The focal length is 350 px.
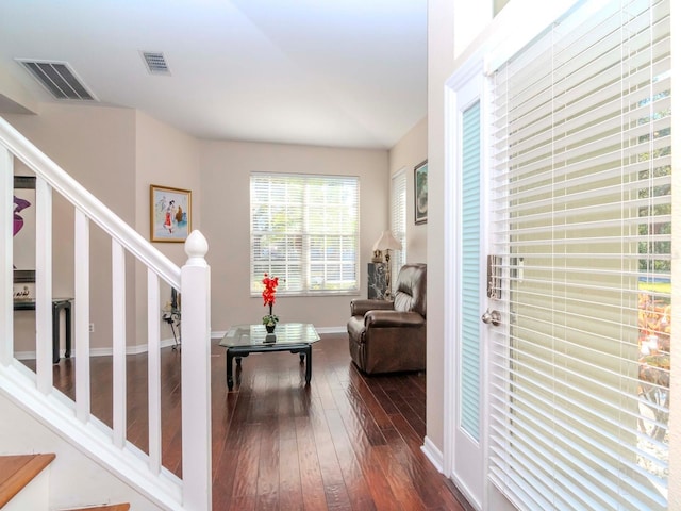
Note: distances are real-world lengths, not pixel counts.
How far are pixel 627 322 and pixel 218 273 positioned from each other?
4.74 metres

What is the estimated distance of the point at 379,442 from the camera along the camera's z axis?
2176 mm

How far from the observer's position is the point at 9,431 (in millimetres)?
1179

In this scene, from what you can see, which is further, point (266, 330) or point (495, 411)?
point (266, 330)

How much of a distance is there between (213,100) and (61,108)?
1.76 meters

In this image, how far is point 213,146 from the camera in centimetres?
495

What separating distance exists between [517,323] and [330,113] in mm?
3343

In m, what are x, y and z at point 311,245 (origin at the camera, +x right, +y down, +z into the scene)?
(-0.44, -0.15, 5.27)

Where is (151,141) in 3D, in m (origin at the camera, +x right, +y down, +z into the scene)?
(-2.27, -1.37, 4.19)

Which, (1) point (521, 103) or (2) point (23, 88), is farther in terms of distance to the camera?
(2) point (23, 88)

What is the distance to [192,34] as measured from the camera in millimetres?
2627

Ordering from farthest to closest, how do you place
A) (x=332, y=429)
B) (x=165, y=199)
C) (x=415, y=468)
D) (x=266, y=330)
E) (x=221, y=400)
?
(x=165, y=199) → (x=266, y=330) → (x=221, y=400) → (x=332, y=429) → (x=415, y=468)

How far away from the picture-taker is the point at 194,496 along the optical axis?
4.21ft

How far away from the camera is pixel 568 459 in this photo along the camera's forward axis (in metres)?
1.09

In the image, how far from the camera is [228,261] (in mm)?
5008

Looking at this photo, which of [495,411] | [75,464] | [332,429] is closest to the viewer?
[75,464]

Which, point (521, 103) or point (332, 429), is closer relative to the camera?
point (521, 103)

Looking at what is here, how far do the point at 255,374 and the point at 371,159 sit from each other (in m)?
3.53

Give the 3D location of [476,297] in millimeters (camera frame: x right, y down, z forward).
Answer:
(647, 200, 1666)

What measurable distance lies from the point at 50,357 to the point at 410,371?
2.91 metres

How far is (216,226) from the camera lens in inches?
196

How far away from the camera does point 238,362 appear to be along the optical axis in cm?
346

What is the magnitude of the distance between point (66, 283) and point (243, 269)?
79.5 inches
